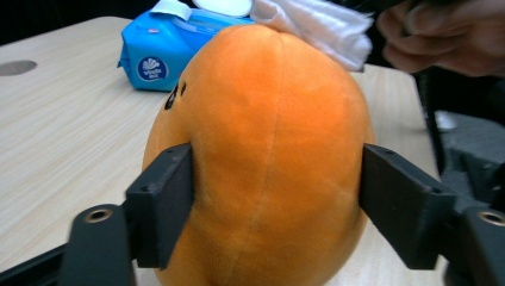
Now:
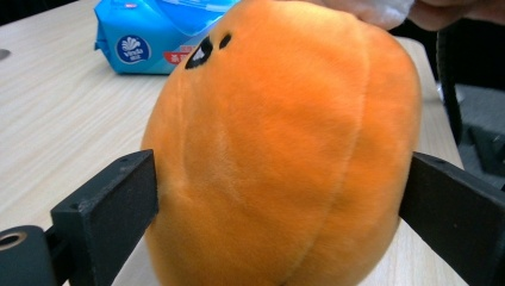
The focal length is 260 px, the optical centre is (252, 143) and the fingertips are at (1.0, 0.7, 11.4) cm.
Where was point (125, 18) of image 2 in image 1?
[148, 41]
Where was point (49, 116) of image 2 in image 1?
[74, 124]
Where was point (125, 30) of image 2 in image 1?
[147, 52]
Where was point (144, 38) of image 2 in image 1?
[163, 60]
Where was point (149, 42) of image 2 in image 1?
[167, 63]
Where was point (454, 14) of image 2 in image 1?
[426, 62]
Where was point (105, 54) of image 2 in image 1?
[126, 71]
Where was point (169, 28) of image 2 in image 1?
[186, 52]
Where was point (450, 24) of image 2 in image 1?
[423, 70]
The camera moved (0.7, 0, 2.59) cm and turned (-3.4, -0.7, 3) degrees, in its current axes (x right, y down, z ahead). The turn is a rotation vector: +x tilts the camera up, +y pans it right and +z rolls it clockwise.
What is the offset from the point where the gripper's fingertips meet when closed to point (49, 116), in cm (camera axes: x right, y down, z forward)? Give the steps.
Match in image 1: (74, 124)
Lens distortion: small
Corrected for the turn = (74, 124) rotated by (3.4, 0.7, -3) degrees = (77, 118)
Parallax in x = 77 - 49 = 28 px
Pixels from centre = 77 - 252 = -175 px
Depth = (focal length · move right - pixels from centre · move ahead) / parallax = (260 · 0.7 - (-175) · 2.59) / 28 = (182 - (-453.25)) / 28 = 635.25 / 28 = 22.7 cm
Right of the camera ≈ -18.0 cm
Down from the camera ≈ -2.4 cm
From the fingertips = (right, down, depth) - fingertips = (-18.0, -2.4, 22.7) - (1.0, 0.7, 11.4) = (-19.0, -3.1, 11.3) cm
Between the fingers? no
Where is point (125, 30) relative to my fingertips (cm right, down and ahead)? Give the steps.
Match in image 1: (147, 52)
Lens distortion: small
Corrected for the turn = (147, 52) rotated by (3.4, 0.7, -3) degrees = (143, 41)
Parallax in x = 143 - 125 = 18 px
Pixels from centre = 143 - 252 = -109 px
Depth = (focal length · move right - pixels from centre · move ahead) / parallax = (260 · 0.7 - (-109) · 2.59) / 18 = (182 - (-282.31)) / 18 = 464.31 / 18 = 25.8 cm
Right of the camera ≈ -12.8 cm
Down from the camera ≈ -11.3 cm
From the fingertips = (right, down, depth) - fingertips = (-12.8, -11.3, 25.8) - (1.0, 0.7, 11.4) = (-13.8, -12.0, 14.4) cm
Between the fingers? no
